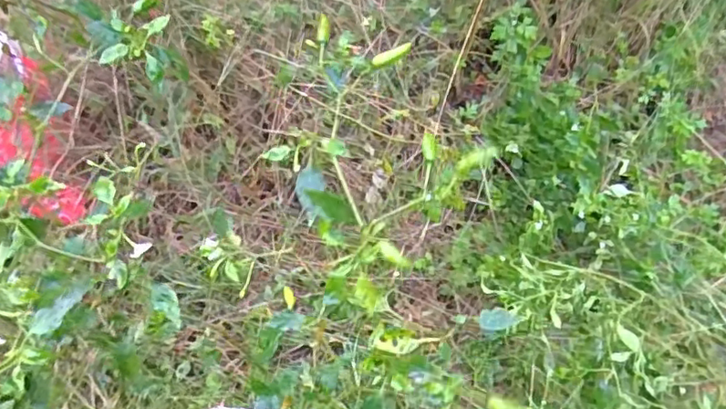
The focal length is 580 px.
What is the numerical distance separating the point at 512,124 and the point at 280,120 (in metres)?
0.484

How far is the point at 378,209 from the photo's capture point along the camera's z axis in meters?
1.232

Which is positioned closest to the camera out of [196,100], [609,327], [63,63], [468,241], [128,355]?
[128,355]

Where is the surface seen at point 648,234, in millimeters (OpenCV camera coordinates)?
(514, 53, 1048)

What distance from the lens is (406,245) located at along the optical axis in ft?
3.828

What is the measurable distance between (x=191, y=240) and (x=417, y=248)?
447 mm

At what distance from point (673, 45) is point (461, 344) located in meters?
0.736

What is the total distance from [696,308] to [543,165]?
418 mm

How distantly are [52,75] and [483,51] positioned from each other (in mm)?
850

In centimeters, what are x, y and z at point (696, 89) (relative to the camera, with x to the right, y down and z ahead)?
(69.5, -24.1, 121.2)

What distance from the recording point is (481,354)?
1090mm

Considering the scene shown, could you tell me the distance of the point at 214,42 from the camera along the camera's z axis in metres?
0.912

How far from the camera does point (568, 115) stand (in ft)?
3.460

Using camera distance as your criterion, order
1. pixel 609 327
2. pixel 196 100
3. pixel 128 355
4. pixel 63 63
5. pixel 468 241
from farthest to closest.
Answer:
pixel 468 241 > pixel 196 100 > pixel 63 63 > pixel 609 327 > pixel 128 355

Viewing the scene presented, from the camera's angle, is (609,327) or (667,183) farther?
(667,183)

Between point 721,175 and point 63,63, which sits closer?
point 63,63

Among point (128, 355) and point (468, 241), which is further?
point (468, 241)

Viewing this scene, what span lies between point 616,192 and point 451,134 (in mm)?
323

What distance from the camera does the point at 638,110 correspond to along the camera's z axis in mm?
1233

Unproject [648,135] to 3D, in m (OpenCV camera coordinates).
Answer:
(0.611, -0.147, 1.243)

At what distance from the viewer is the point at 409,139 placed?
121.3cm

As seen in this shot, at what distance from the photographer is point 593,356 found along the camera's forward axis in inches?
32.54

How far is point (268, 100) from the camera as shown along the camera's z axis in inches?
45.97
